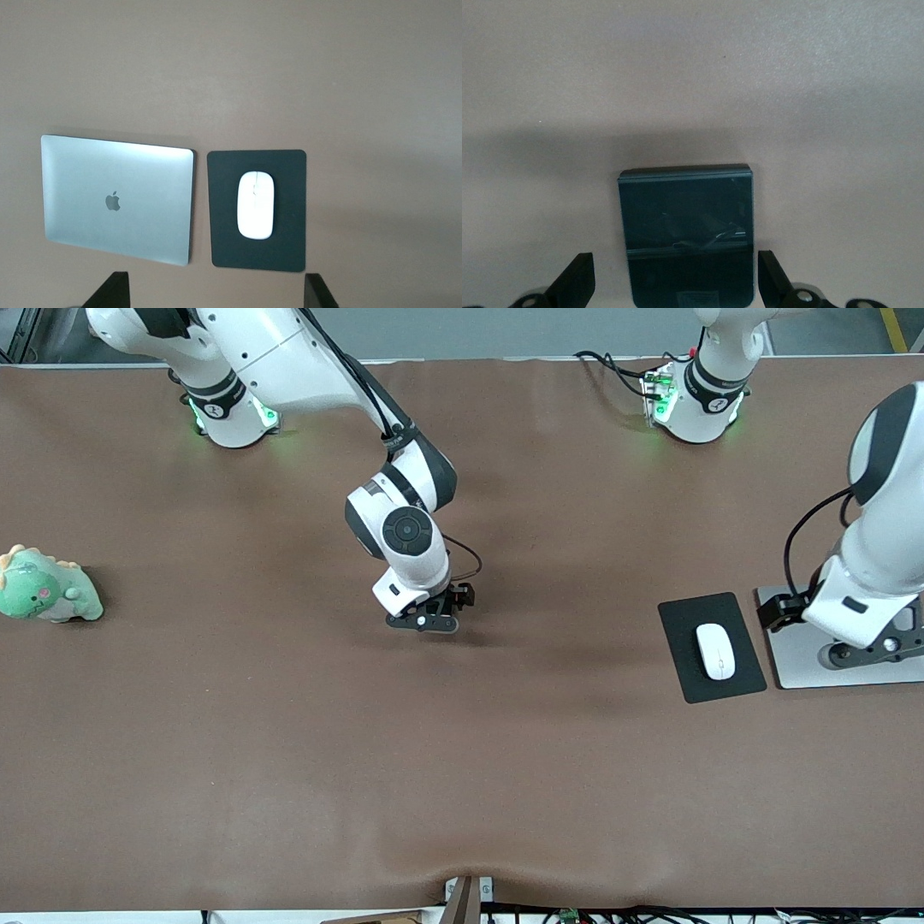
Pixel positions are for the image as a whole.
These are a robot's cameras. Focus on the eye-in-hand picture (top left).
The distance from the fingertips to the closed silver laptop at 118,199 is 42.9 cm.
